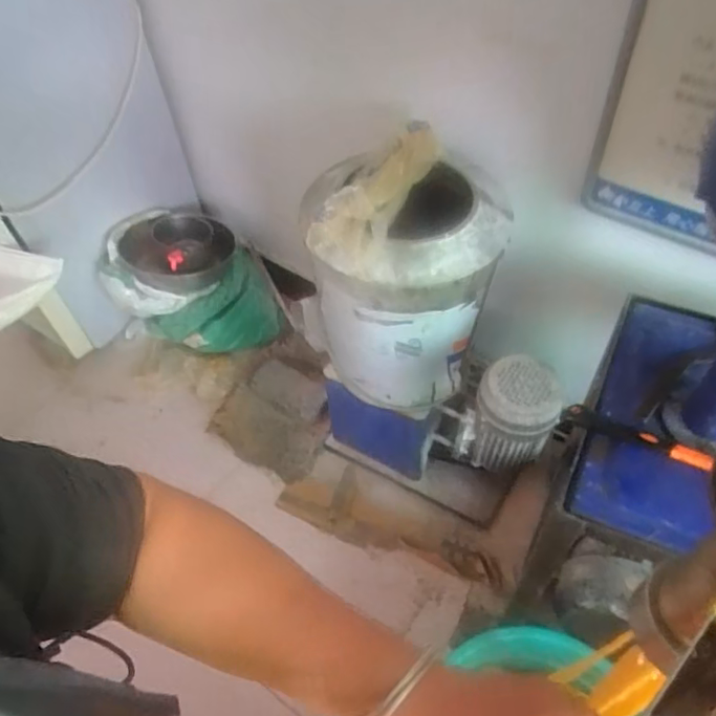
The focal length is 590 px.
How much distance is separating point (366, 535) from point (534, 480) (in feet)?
1.414

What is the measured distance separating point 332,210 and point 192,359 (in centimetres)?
112.3

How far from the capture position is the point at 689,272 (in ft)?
3.398

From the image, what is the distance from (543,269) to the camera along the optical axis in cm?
126.6

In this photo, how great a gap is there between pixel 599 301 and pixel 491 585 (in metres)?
0.696

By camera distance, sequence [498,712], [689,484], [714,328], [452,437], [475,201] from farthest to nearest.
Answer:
[452,437], [475,201], [714,328], [689,484], [498,712]

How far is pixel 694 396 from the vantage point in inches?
30.63

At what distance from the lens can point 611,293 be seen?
4.062 ft

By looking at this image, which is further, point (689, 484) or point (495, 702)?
point (689, 484)

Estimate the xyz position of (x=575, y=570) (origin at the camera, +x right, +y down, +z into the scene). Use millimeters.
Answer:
(441, 433, 1156)

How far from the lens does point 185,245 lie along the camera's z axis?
1832 mm

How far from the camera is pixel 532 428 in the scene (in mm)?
1210

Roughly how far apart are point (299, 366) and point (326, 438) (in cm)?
28.8

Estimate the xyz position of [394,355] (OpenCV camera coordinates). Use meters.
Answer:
(0.070, -0.001, 1.129)

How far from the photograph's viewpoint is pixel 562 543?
2.489 ft

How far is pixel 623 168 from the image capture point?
100.3cm

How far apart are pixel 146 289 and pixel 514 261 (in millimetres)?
1077

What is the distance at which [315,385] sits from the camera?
1.834 m

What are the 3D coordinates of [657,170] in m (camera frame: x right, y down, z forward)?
(0.486, -0.301, 0.972)

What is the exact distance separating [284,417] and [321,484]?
26.9cm

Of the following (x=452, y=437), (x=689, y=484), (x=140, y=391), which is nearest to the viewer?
(x=689, y=484)

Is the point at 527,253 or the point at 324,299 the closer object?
the point at 324,299

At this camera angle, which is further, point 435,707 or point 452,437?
point 452,437
